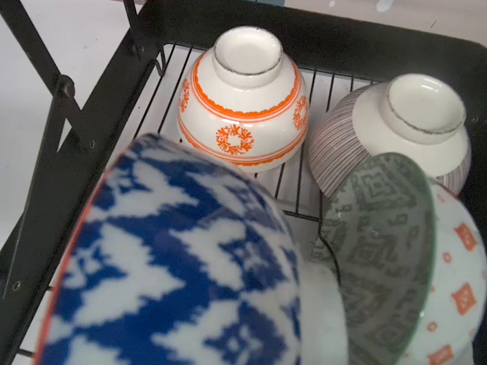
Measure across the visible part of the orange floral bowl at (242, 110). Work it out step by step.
Real size ~ 9.7 cm
Edge pixels: (189, 69), (307, 126)
Size in pixels = sqrt((307 - 189)**2 + (126 - 69)**2) = 131 px
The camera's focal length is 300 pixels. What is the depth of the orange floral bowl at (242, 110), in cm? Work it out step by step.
Depth = focal length * real size / size in pixels = 300 * 9.7 / 131 = 22.2 cm
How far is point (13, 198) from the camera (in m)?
0.254
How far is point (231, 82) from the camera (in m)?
0.202
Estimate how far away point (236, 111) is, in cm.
20.5
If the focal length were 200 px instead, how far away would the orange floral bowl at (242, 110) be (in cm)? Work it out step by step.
Depth = focal length * real size / size in pixels = 200 * 9.7 / 131 = 14.8 cm
